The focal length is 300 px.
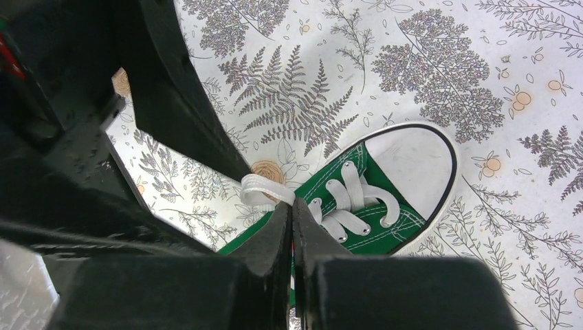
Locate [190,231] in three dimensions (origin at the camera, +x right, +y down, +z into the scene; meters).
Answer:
(-0.101, 0.061, 0.289)

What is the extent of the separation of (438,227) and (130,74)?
0.234 metres

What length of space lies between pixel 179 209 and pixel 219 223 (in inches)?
1.85

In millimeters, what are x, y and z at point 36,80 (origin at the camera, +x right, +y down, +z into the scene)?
(-82, -28, 94)

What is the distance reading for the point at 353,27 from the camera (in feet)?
0.942

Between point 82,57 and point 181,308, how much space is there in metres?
0.117

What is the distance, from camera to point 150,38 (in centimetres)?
11.5

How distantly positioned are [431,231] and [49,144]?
0.247 m

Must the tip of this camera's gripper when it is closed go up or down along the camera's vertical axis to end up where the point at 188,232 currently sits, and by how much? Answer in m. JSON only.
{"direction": "down", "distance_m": 0.044}

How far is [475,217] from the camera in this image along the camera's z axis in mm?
231

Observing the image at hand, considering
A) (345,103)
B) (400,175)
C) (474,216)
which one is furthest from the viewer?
(345,103)

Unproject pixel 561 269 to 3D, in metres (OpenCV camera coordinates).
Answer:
(0.192, 0.073, 0.211)

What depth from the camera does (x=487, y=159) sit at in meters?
0.237

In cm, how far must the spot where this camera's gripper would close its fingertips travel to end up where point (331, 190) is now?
6.7

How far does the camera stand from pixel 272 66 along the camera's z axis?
30.1cm

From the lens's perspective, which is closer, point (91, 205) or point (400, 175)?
point (91, 205)

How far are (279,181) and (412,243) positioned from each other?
0.408 ft

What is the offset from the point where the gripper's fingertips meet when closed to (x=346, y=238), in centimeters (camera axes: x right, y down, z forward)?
(3.7, 3.1, 6.0)

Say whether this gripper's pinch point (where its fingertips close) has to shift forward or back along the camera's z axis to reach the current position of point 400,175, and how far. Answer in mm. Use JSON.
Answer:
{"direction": "forward", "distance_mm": 60}

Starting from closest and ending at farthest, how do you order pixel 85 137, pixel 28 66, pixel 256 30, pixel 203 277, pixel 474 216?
pixel 203 277 < pixel 28 66 < pixel 85 137 < pixel 474 216 < pixel 256 30

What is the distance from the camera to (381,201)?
0.210 m

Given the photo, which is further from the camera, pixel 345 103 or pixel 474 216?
pixel 345 103

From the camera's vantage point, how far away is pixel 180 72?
0.135m

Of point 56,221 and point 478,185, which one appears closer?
point 56,221

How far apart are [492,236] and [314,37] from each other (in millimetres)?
236

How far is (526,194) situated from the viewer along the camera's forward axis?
225 millimetres

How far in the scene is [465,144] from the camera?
24.3 centimetres
